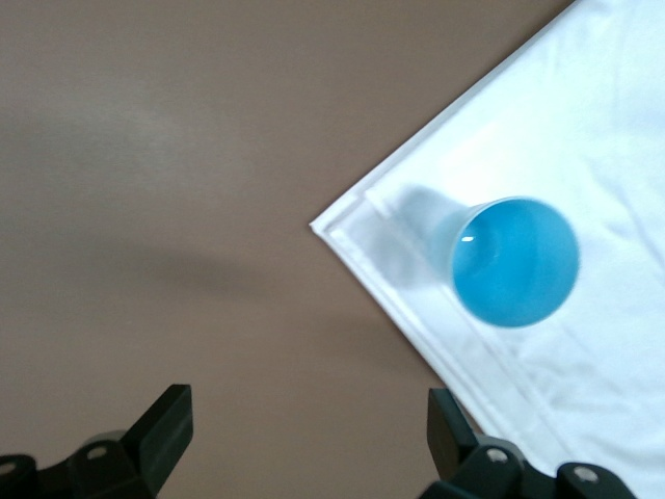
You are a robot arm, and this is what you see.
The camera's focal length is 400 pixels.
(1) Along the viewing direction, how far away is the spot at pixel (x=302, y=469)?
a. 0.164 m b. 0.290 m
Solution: b. 0.290 m
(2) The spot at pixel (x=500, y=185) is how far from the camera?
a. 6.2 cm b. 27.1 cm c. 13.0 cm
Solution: b. 27.1 cm
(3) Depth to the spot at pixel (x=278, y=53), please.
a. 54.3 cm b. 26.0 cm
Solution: b. 26.0 cm
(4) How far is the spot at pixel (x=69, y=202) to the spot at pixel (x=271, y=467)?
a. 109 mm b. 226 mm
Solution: b. 226 mm
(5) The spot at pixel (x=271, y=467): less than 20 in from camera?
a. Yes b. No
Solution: a. Yes
